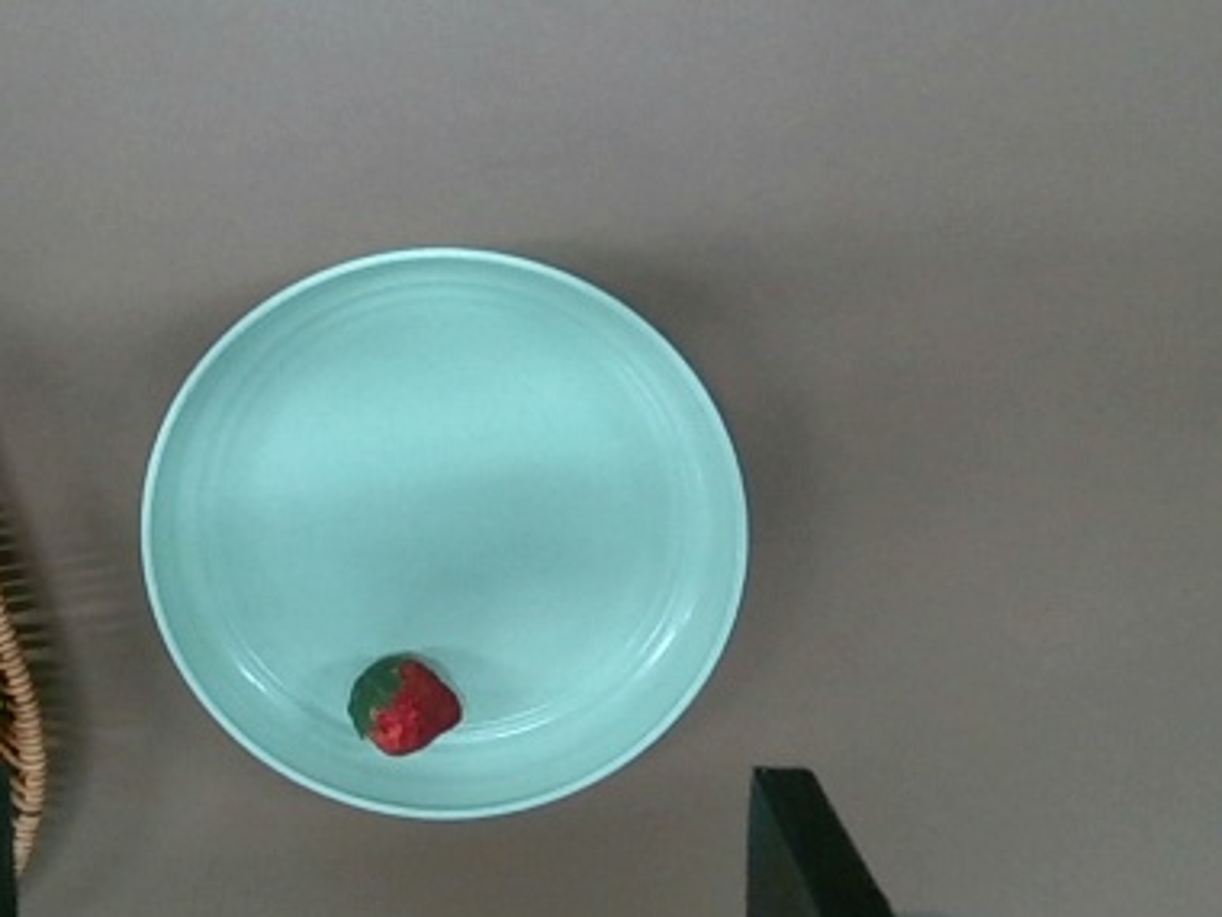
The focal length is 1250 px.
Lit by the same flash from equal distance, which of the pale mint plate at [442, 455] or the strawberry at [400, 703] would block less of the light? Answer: The strawberry
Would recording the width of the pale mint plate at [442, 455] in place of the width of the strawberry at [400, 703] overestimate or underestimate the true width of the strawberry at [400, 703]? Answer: Overestimate
